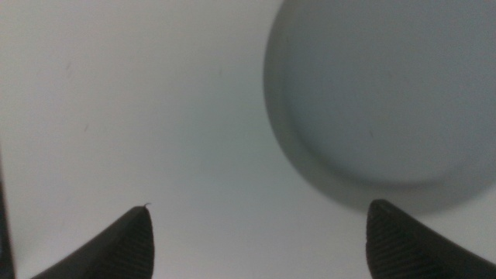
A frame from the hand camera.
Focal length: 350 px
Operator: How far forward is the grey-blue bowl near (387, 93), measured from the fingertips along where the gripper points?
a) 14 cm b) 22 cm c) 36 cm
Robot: a)
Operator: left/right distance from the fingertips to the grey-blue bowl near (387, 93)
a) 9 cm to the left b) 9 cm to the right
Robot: b)
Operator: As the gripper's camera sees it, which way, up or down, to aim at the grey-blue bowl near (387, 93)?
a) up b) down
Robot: a)
